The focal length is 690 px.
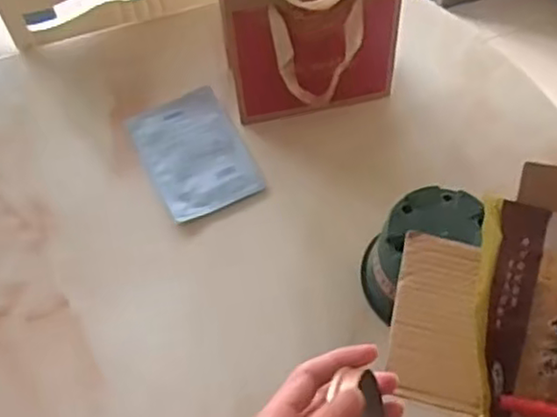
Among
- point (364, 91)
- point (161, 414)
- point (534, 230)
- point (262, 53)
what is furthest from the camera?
point (364, 91)

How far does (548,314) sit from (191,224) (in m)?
0.405

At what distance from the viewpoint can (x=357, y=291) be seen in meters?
0.745

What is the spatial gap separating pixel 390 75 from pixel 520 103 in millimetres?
173

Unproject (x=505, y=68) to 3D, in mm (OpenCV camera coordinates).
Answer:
(300, -184, 906)

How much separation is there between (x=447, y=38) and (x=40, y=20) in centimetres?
54.5

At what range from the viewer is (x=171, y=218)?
79.0cm

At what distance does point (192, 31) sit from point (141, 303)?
434 millimetres

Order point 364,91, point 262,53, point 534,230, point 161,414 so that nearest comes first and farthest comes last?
point 534,230, point 161,414, point 262,53, point 364,91

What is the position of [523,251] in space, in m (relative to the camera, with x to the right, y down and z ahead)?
(0.199, 0.036, 0.554)

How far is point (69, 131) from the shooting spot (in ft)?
2.865

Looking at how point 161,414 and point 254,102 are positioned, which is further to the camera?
point 254,102

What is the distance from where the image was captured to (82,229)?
2.624ft

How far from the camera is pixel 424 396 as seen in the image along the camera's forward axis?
50.1 centimetres

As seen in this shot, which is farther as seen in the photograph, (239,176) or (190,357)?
(239,176)

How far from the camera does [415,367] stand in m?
0.511

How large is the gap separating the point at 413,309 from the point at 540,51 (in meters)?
1.635

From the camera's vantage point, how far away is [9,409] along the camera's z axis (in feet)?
2.280

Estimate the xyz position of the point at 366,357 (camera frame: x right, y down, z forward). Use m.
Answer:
(0.052, 0.089, 0.405)

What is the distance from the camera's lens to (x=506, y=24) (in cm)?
201.5

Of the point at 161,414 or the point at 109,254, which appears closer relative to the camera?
the point at 161,414

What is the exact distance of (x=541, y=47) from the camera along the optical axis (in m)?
1.949

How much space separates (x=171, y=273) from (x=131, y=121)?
22.7cm
